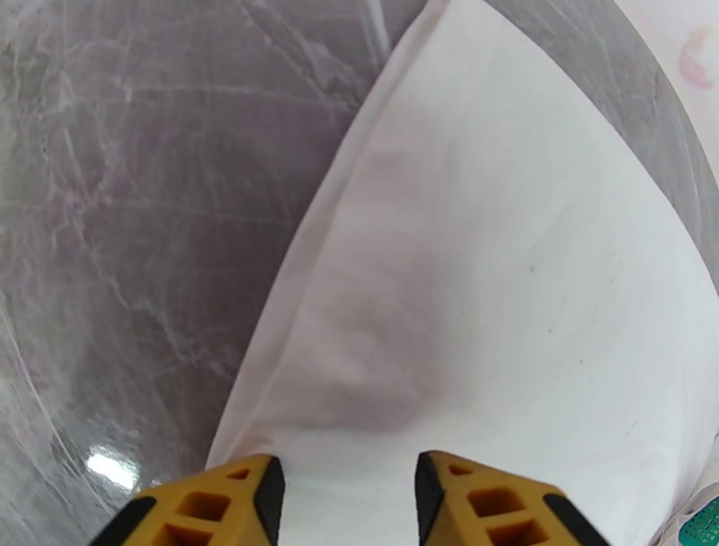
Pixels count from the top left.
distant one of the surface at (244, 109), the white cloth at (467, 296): white cloth at (467, 296)
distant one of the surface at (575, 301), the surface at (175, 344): surface at (575, 301)
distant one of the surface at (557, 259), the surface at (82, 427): surface at (557, 259)
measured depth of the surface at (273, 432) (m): 0.093
